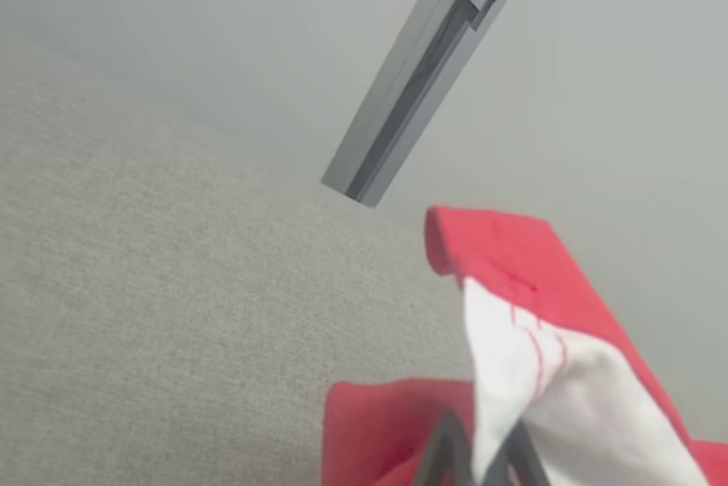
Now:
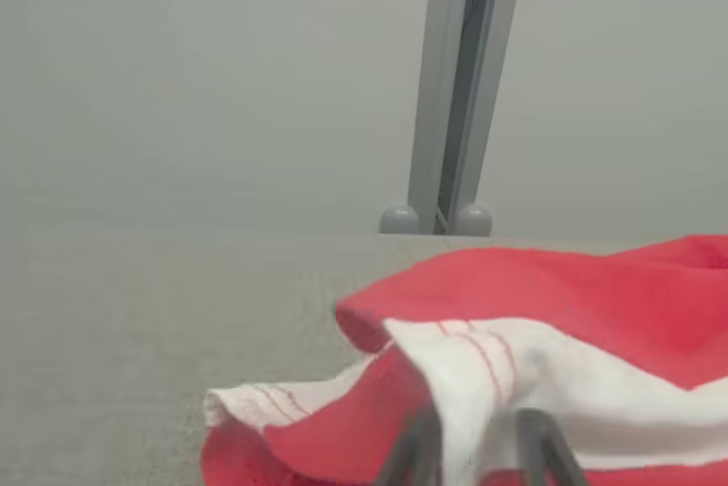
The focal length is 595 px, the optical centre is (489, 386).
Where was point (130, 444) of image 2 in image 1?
[152, 186]
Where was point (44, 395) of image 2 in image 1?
[94, 135]
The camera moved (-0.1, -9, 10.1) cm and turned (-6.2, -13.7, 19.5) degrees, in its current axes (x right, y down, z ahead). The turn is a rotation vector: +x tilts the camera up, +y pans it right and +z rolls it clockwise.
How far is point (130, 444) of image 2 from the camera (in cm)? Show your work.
In image 1: (152, 186)
Lens distortion: small
Without the rotation = (152, 186) rotated by (6.2, 13.7, -19.5) degrees = (259, 232)
Disparity in y = 232 - 444 = -212 px
Pixels from centre = 232 - 386 = -154 px
Depth = (focal length * move down - pixels from centre * move ahead) / disparity = (595 * (-9) - (-154) * 10.1) / (-212) = (-5355 - (-1555.4)) / (-212) = -3799.6 / (-212) = 17.9 cm
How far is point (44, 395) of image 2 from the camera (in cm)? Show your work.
In image 1: (94, 135)
Lens distortion: too large to triangulate
Estimated depth: about 18.9 cm
